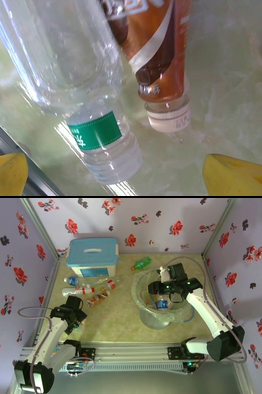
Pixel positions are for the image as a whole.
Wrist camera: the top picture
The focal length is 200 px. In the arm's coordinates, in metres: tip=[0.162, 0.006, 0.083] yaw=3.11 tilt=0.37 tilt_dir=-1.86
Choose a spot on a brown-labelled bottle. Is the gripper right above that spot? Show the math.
Brown-labelled bottle: pixel (159, 45)
Going straight down, the gripper lands at: (110, 131)
Offset right in the image: about 0.028 m
Offset up in the image: about 0.052 m
Image right, in the arm's axes = (cos(yaw), sin(yaw)) = (cos(3.11), sin(3.11)) = (-1.000, 0.032)
Image up, in the arm's axes = (-sin(yaw), cos(yaw)) = (-0.032, -1.000)
Move = offset right * image right + offset up * image up = 0.028 * (-1.000, 0.032) + 0.052 * (-0.032, -1.000) = (-0.030, -0.051) m
Goal = tip + move = (0.162, 0.006) + (-0.030, -0.051) = (0.132, -0.045) m
Length of the move = sqrt((-0.030)^2 + (-0.051)^2) = 0.059 m
Lined up (within 0.02 m)? 0.059 >= 0.02, so no
